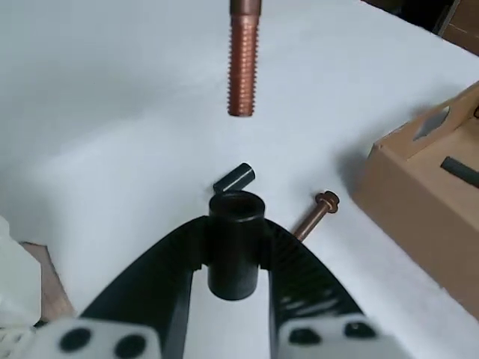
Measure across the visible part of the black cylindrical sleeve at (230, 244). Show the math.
Real size ≈ 1.9 cm
Opposite edges: (207, 242), (259, 248)
Size in pixels = √((259 − 207)² + (248 − 242)²) = 52 px
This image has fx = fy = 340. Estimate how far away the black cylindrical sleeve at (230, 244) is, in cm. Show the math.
Distance from the camera = focal length × real size ÷ size in pixels = 340 × 1.9 ÷ 52 = 12.4 cm
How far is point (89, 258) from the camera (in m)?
0.245
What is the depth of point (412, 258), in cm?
25.6
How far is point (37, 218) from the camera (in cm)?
26.2
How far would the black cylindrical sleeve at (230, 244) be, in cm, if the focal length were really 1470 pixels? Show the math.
Distance from the camera = focal length × real size ÷ size in pixels = 1470 × 1.9 ÷ 52 = 53.7 cm
